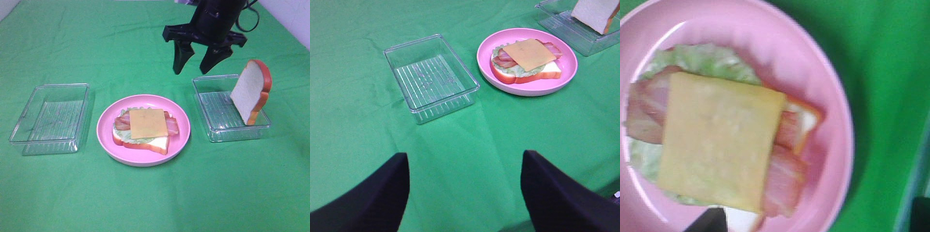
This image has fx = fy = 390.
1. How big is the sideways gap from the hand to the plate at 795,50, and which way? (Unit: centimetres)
left 0.7
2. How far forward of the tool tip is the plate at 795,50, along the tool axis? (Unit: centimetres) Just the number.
17.2
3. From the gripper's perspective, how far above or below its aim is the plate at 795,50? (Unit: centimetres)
up 2.7
